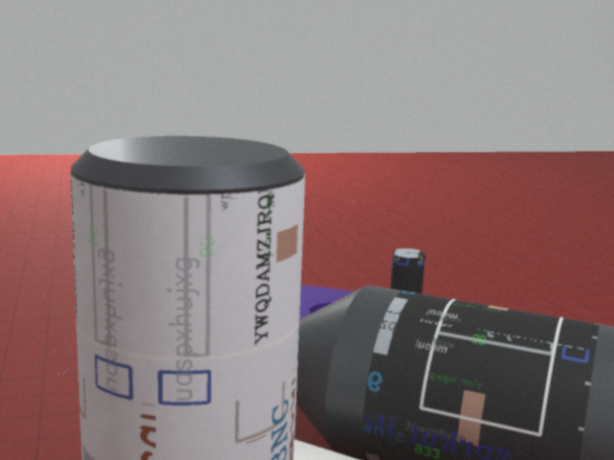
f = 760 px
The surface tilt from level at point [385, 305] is 16 degrees.
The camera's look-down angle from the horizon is 15 degrees.
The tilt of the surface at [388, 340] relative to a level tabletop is 43 degrees.
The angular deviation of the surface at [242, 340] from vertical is 0 degrees.
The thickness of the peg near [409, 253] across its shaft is 1.7 centimeters.
